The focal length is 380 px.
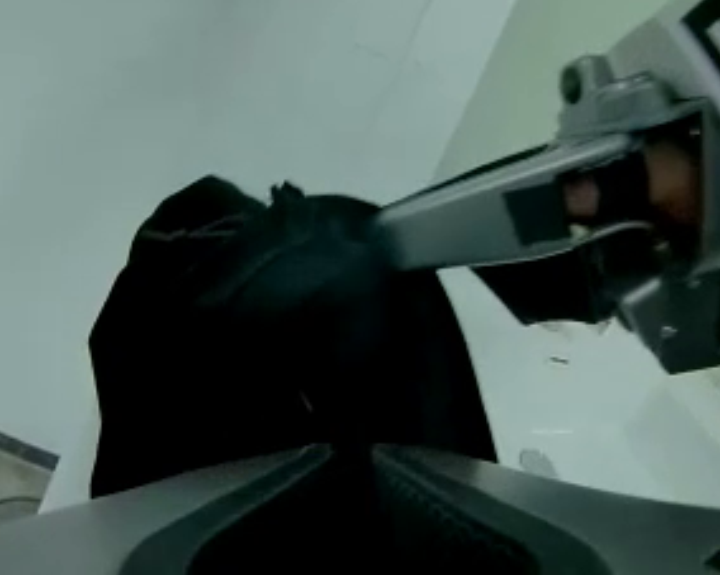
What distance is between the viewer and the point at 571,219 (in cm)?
12.2

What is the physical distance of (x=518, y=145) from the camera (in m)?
0.59

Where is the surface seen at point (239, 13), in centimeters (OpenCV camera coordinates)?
(-13.0, -29.5, 34.3)

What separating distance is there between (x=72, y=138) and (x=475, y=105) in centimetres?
57.3

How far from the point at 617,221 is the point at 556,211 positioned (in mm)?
27

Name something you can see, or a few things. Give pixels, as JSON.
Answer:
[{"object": "cloth", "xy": [280, 335]}]

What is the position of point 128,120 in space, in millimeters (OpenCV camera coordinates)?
(-275, -196, 384)

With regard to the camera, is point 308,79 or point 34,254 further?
point 34,254

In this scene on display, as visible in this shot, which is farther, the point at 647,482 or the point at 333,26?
the point at 647,482

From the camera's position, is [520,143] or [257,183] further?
[520,143]

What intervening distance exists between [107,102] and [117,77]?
33 millimetres

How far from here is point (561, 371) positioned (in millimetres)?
514

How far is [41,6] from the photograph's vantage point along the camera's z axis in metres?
0.29

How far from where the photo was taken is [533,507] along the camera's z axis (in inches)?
2.55

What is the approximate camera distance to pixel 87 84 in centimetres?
35.5

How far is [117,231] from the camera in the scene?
452 mm

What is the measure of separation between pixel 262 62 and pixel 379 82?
134 mm

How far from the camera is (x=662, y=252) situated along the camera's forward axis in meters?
0.13
